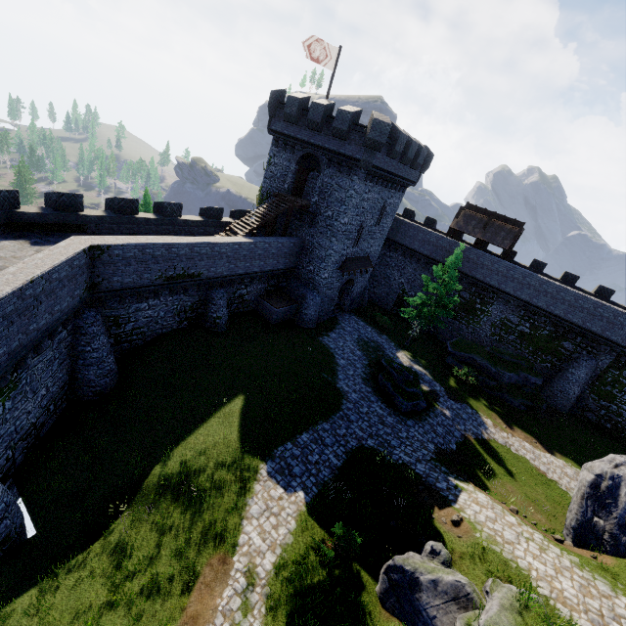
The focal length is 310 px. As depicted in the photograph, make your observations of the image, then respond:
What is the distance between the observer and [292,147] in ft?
86.9

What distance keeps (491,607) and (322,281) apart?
22214 millimetres

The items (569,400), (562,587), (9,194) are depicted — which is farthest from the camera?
(569,400)

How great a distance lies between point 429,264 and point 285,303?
18136 mm

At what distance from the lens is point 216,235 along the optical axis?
23.4 metres

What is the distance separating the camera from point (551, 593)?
416 inches

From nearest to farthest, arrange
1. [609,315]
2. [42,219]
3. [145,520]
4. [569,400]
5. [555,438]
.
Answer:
[145,520] → [42,219] → [555,438] → [609,315] → [569,400]

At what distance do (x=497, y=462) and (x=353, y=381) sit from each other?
1055 centimetres

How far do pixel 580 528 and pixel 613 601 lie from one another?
143 inches

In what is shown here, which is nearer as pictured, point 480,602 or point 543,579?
point 480,602

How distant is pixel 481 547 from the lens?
39.9 ft

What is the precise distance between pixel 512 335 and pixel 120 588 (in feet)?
115

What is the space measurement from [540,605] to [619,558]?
23.7ft

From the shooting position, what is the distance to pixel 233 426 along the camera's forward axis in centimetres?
1662

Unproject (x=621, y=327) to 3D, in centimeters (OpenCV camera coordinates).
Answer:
(2636, 121, 2673)

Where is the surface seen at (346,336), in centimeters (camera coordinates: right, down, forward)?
(312, 222, 2894)

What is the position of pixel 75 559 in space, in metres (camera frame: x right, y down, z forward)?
(-8.84, 9.20, 11.66)

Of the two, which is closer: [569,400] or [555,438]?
[555,438]

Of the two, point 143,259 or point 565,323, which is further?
point 565,323

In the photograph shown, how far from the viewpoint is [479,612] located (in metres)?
9.36

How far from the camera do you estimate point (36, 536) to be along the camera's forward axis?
11.9 meters

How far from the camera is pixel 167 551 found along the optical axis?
39.2 ft

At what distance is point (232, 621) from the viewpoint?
10.0 m
